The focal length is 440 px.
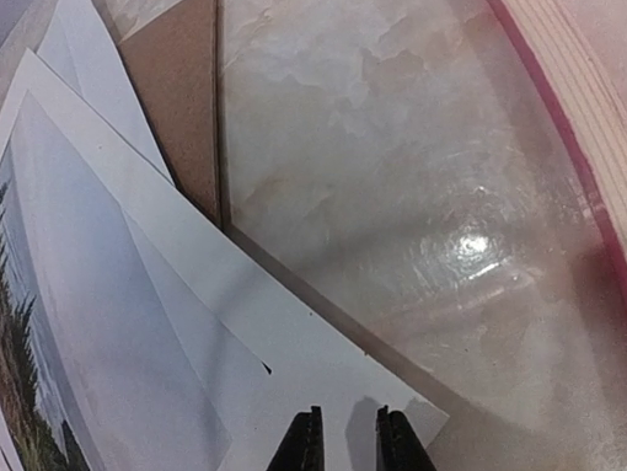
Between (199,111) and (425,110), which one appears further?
(199,111)

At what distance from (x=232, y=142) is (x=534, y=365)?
13.4cm

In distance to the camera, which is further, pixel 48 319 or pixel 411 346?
pixel 48 319

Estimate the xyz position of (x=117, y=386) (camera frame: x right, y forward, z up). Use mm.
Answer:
(-93, 183, -72)

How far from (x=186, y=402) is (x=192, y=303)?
0.134 ft

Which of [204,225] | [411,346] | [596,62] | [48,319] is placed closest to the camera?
[596,62]

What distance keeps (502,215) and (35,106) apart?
31.5 centimetres

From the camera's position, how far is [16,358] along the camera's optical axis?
0.246m

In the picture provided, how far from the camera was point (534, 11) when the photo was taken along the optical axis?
0.317ft

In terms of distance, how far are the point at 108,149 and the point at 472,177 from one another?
17.4 cm

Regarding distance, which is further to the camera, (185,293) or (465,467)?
(185,293)

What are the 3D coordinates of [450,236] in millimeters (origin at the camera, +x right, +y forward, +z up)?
(40, 123, -1)

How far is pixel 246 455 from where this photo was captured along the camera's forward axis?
143mm

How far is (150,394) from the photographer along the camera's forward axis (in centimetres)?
17.1

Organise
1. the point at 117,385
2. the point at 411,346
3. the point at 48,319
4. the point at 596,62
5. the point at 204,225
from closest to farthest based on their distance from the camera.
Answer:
the point at 596,62 < the point at 411,346 < the point at 204,225 < the point at 117,385 < the point at 48,319

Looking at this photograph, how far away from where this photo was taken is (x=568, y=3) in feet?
0.356

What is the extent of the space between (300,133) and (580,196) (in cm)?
9.6

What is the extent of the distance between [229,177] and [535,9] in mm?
123

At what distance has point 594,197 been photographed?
0.094m

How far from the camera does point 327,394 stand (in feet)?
0.421

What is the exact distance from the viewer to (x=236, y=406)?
0.482 ft

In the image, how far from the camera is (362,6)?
0.480ft

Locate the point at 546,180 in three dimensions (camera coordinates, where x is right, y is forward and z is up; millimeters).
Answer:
(66, 110, 15)
